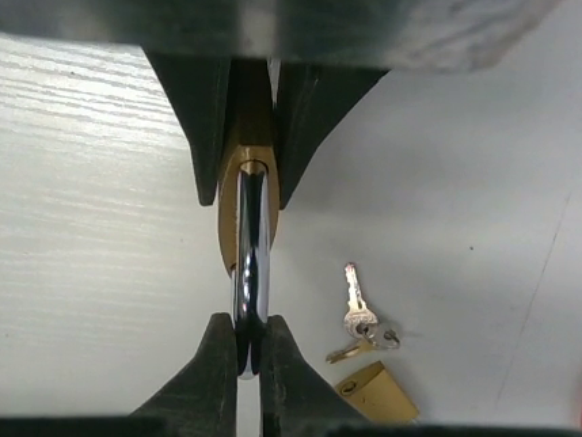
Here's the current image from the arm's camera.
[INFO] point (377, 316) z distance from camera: 9 inches.
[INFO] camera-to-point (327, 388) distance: 4 inches.
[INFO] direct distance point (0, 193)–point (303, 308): 5 inches.
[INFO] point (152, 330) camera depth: 9 inches.
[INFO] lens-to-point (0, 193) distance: 8 inches.
